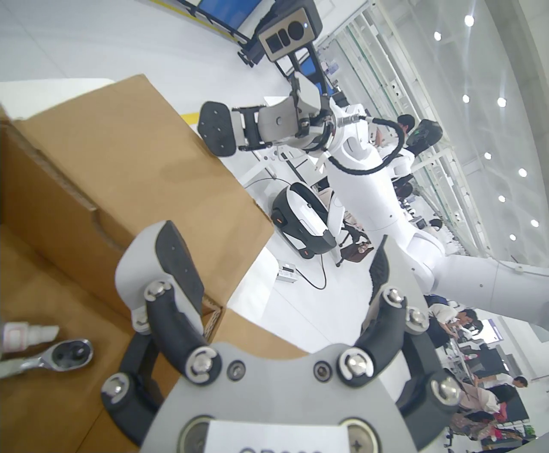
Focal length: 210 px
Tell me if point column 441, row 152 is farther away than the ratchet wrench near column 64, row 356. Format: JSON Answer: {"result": true}
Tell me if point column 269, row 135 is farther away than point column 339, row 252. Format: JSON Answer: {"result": false}
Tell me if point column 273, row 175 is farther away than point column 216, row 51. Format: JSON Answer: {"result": false}
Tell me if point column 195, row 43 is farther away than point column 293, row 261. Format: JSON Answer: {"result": true}
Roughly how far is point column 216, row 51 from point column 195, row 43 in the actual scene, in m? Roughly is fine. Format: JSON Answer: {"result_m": 0.5}
